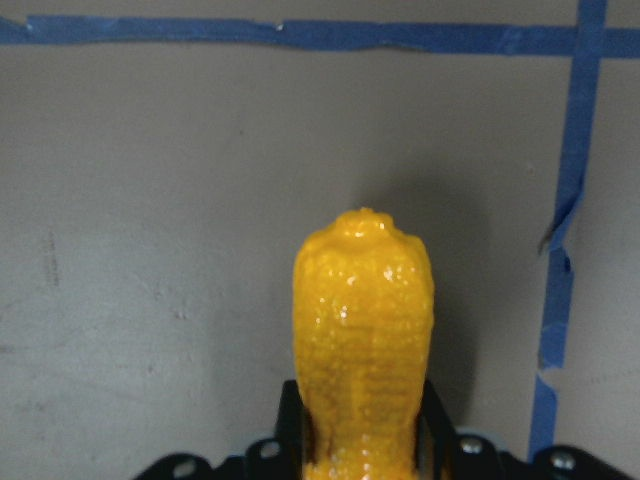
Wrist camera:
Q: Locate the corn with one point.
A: (362, 320)
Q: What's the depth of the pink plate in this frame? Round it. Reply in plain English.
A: There isn't a pink plate in this view.
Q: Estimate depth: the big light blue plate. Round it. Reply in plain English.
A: I don't see the big light blue plate anywhere in the frame.
